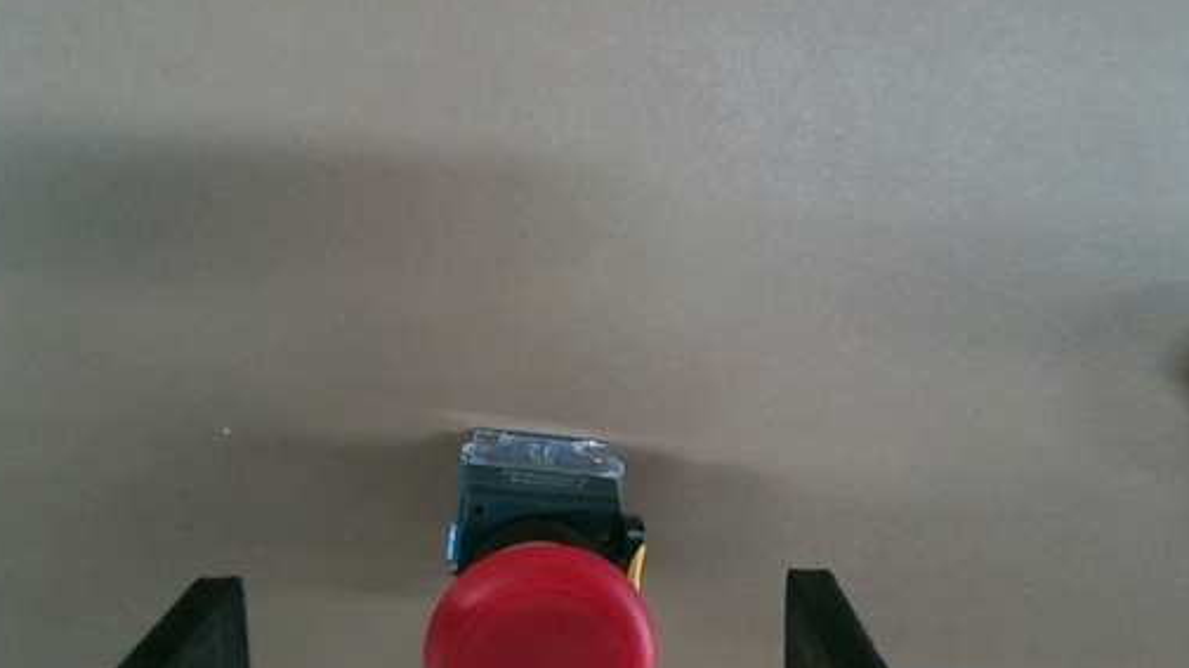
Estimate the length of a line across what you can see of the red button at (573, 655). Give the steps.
Real size ≈ 3.8 cm
Edge pixels: (425, 655), (654, 655)
Apparent size = 654 − 425 = 229 px
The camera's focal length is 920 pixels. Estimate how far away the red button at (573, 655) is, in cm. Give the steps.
Distance = focal length × real size / apparent size = 920 × 3.8 / 229 = 15.3 cm
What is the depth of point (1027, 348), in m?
0.23
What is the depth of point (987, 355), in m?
0.23
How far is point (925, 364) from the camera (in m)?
0.23
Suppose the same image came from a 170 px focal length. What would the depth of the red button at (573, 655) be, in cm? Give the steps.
Distance = focal length × real size / apparent size = 170 × 3.8 / 229 = 2.8 cm
